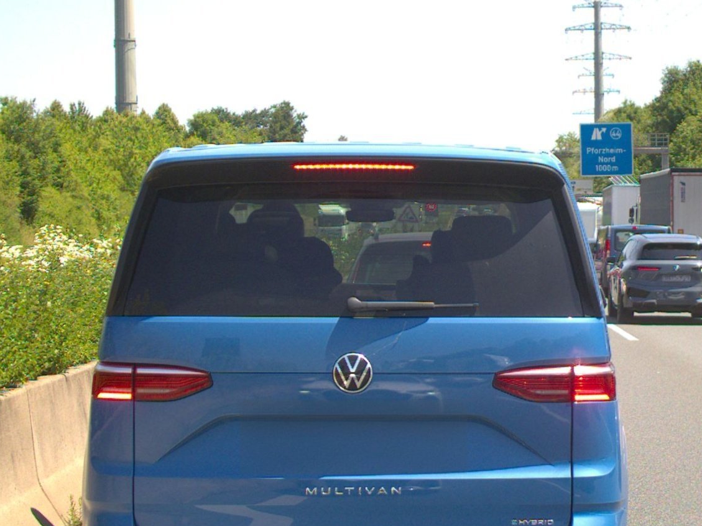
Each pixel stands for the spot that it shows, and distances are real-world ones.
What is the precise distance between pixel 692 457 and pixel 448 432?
8816 millimetres

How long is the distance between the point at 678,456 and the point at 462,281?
878 centimetres

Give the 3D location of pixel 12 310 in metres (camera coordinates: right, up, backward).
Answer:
(-1.61, -0.23, -10.23)

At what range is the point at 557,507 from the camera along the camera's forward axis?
6929 mm

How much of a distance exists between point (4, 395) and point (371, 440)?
3333 mm

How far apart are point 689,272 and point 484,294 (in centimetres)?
3251

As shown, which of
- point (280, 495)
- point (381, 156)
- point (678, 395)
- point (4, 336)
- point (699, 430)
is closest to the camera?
point (280, 495)

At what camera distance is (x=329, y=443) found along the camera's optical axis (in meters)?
6.99

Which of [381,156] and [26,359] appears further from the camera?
[26,359]

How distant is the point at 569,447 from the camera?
6963 millimetres

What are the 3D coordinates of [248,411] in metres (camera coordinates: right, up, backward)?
(-0.33, -0.48, -6.97)

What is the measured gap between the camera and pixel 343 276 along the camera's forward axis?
7003mm

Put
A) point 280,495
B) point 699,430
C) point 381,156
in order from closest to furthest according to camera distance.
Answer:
1. point 280,495
2. point 381,156
3. point 699,430

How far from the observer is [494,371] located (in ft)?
22.8

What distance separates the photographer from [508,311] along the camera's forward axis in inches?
276

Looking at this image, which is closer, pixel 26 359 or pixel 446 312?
pixel 446 312

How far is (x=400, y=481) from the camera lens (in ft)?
22.9

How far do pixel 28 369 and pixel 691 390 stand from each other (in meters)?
13.1

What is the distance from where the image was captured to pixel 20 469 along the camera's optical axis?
9.85m

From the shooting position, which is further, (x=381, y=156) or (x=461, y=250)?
(x=381, y=156)

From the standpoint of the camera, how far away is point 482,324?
23.0ft

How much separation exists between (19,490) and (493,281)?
358cm

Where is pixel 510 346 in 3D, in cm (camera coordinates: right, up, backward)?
(52, -27, -693)
